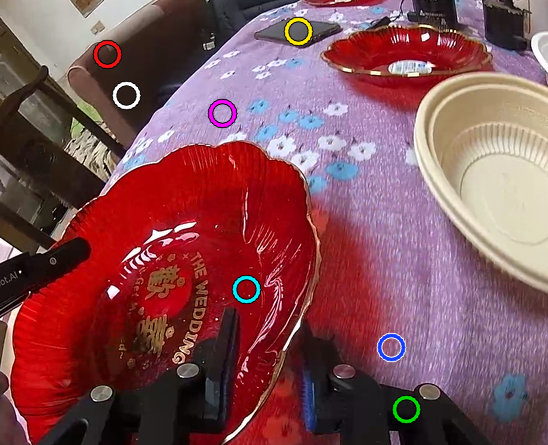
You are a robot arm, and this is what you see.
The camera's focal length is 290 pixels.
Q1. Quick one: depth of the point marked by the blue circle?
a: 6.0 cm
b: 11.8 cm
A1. b

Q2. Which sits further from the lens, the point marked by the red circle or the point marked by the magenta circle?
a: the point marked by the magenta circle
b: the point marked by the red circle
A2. b

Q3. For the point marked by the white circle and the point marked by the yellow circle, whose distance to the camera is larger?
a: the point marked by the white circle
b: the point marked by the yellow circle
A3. a

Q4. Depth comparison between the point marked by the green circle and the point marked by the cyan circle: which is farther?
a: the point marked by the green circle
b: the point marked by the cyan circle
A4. b

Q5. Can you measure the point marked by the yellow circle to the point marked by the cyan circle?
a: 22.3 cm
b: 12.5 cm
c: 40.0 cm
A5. c

